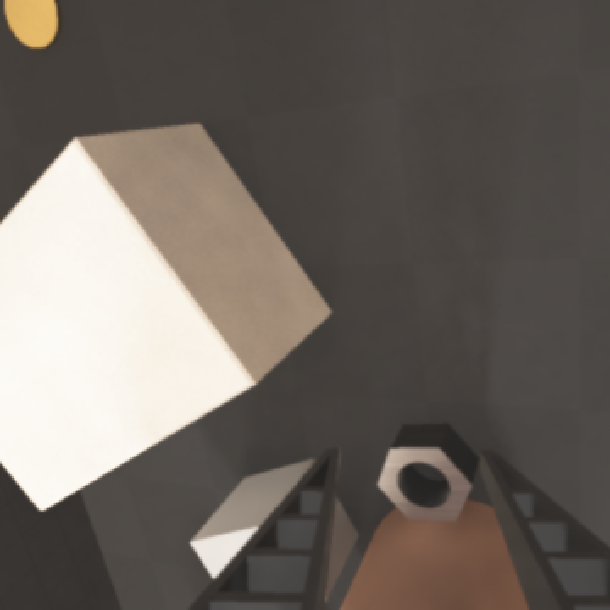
Vertical direction from the gripper axis to the nut at x=421, y=488 in wrist view: Down.
sideways alignment to the box at x=114, y=307: Left 7.4 cm.
the nut at x=421, y=488 forward offset from the gripper tips along the gripper's axis: 0.9 cm.
wrist-cam gripper alignment to the coin at x=34, y=21: Left 11.2 cm and up 12.8 cm.
tool tip to the coin at x=34, y=21 along axis: 2.5 cm.
